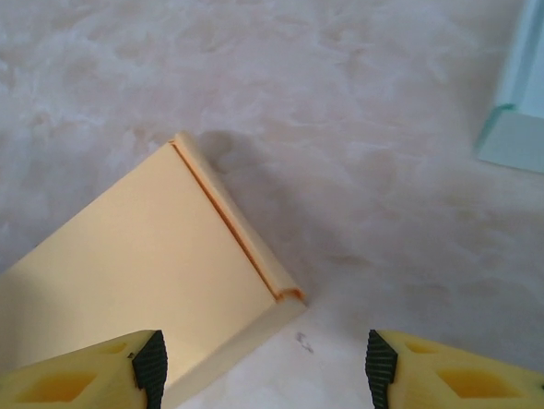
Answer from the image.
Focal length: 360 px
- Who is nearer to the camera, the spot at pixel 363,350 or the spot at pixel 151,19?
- It looks like the spot at pixel 363,350 is nearer.
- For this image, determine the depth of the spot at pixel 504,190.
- Around 18.0 cm.
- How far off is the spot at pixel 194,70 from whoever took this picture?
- The spot at pixel 194,70 sits about 25.3 cm away.
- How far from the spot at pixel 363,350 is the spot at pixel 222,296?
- About 7.4 cm apart.
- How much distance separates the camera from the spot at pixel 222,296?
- 15.4 cm from the camera.
